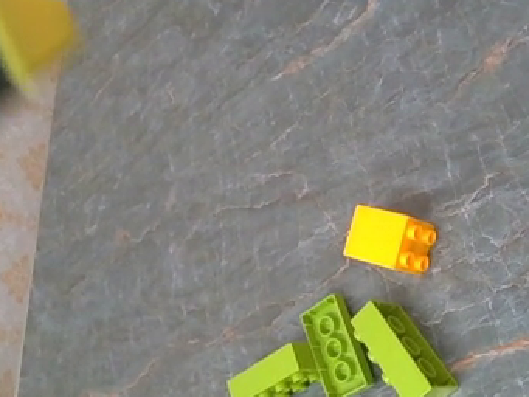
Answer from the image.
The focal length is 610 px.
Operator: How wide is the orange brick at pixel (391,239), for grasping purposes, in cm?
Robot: Approximately 3.3 cm.
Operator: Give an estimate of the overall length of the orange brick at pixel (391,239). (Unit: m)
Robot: I'd put the orange brick at pixel (391,239) at 0.050 m.
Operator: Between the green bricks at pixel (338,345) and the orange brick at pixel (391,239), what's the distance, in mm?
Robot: Close to 81 mm.
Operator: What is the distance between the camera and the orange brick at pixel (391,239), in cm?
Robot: About 34.7 cm from the camera.
